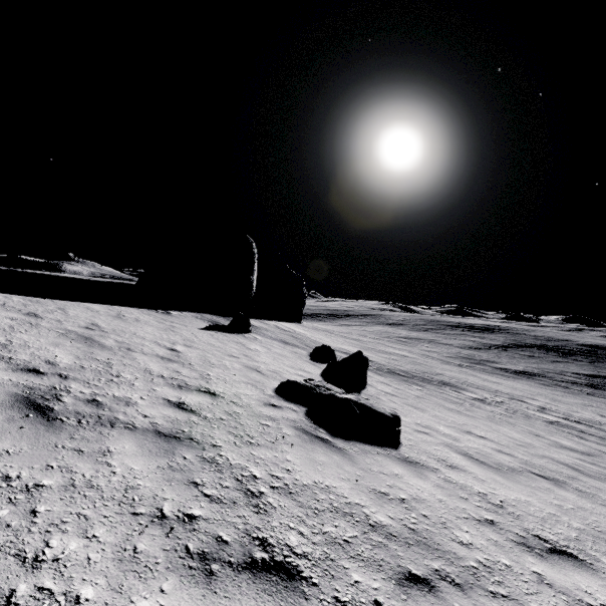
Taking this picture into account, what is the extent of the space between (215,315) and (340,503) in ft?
59.4

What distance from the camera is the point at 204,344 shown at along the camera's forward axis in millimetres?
10988

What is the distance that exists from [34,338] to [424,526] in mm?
7897

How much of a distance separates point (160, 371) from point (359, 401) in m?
4.51

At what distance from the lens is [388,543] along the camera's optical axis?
338 cm

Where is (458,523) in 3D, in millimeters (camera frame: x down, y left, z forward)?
(2894, -2022, 4240)

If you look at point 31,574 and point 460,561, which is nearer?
point 31,574

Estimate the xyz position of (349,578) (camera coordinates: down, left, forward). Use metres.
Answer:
(2.37, -0.40, 2.77)

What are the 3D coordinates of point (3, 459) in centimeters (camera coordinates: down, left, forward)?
(147, 281, 295)

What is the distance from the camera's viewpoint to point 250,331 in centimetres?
1723

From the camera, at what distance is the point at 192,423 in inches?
190

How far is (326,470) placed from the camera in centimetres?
459

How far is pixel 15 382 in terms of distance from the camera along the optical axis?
4.49 metres

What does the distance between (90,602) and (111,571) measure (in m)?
0.23

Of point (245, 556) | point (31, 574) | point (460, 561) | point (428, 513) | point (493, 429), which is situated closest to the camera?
point (31, 574)

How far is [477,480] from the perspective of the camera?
6.12m

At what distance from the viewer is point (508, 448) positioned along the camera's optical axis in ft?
30.1

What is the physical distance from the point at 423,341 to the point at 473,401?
2805 cm

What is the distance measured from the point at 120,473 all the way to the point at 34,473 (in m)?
0.72

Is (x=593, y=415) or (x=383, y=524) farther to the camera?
(x=593, y=415)

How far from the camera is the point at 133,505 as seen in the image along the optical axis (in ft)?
9.39

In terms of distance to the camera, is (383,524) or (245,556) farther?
(383,524)

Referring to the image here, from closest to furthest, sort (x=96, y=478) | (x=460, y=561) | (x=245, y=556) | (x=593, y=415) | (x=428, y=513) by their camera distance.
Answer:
(x=245, y=556)
(x=96, y=478)
(x=460, y=561)
(x=428, y=513)
(x=593, y=415)
